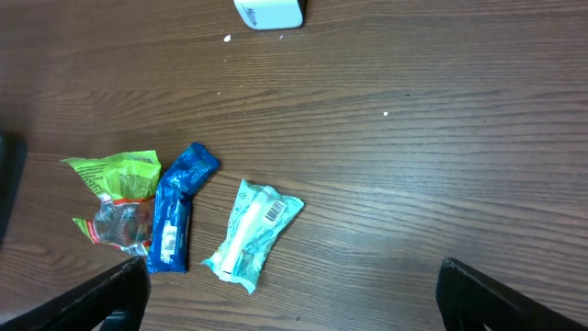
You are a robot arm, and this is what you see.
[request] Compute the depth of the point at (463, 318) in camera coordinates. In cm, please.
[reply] 8.1 centimeters
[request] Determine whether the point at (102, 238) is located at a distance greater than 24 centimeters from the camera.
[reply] Yes
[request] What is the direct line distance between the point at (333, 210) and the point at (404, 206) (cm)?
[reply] 8.0 centimeters
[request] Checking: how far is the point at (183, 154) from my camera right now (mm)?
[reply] 414 millimeters
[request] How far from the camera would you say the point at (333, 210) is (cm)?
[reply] 35.6 centimeters
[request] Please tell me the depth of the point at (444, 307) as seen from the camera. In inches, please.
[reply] 3.6 inches
